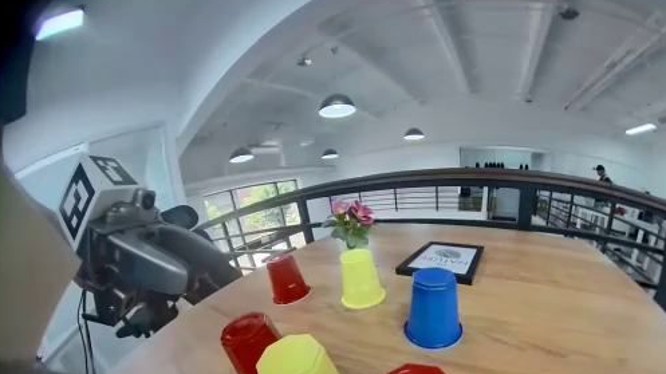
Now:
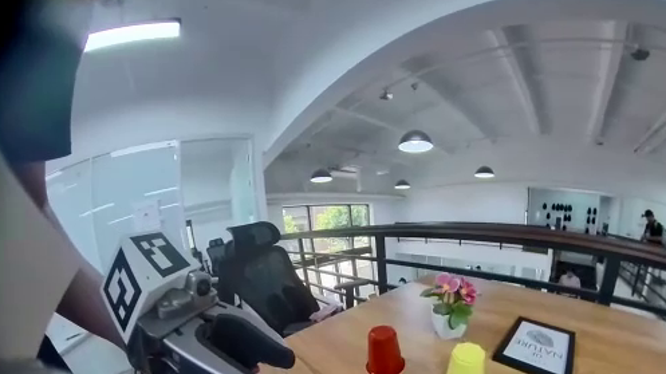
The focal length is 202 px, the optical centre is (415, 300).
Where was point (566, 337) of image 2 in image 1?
[473, 250]
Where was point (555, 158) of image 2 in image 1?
[484, 117]
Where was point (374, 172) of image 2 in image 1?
[298, 143]
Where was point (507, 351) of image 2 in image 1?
[411, 265]
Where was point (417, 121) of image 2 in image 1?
[339, 85]
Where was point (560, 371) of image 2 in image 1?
[462, 272]
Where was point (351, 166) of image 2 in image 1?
[272, 140]
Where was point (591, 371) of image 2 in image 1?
[498, 272]
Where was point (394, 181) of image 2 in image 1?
[321, 151]
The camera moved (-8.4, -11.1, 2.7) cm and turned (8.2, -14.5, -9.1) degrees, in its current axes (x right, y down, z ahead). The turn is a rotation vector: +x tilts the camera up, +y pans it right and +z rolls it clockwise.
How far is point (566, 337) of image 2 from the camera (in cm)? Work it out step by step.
Same point in image 1: (473, 250)
Lens distortion: too large to triangulate
Estimated depth ≈ 41.5 cm
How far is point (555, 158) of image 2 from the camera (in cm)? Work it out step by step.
Same point in image 1: (484, 117)
Lens distortion: too large to triangulate
Estimated depth ≈ 381.1 cm
